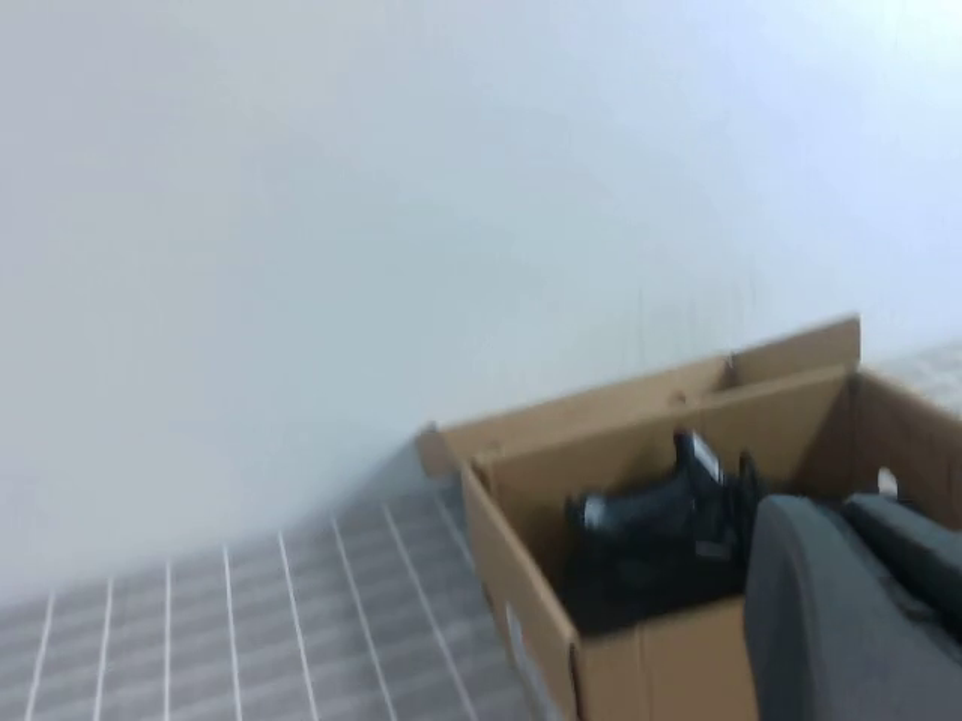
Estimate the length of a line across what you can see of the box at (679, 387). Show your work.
Real size ≈ 38.4 cm
Edges: (419, 455), (858, 341)
Size in the image = √((858 − 419)² + (455 − 341)²) = 454 px
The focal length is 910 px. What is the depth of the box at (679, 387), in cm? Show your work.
Distance = focal length × real size / size in the image = 910 × 38.4 / 454 = 77.0 cm
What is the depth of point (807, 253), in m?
0.899
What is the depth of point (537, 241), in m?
0.811
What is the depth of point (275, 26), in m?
0.683
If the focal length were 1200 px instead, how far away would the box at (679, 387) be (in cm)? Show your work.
Distance = focal length × real size / size in the image = 1200 × 38.4 / 454 = 101.5 cm
